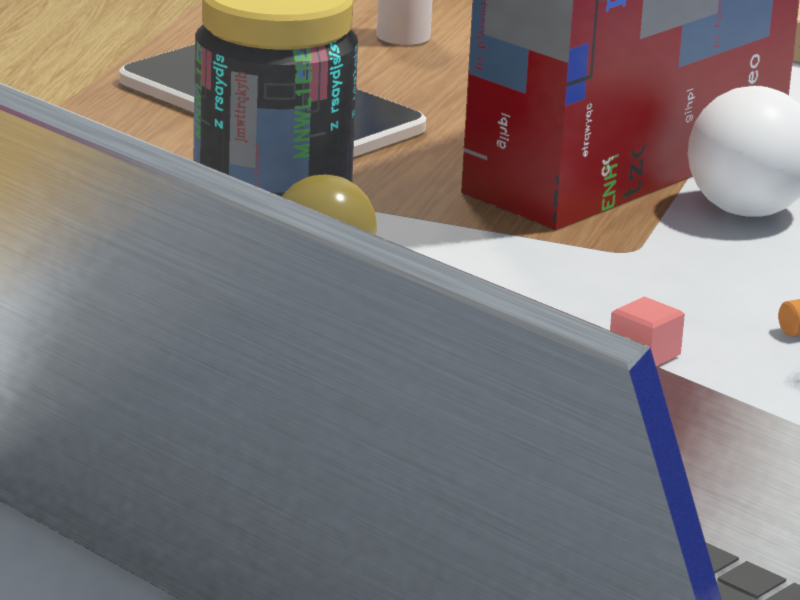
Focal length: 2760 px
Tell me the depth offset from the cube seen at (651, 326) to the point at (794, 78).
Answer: 324 millimetres
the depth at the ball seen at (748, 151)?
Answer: 1177 millimetres
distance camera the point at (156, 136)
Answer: 1266 millimetres
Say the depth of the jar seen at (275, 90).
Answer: 1139 millimetres
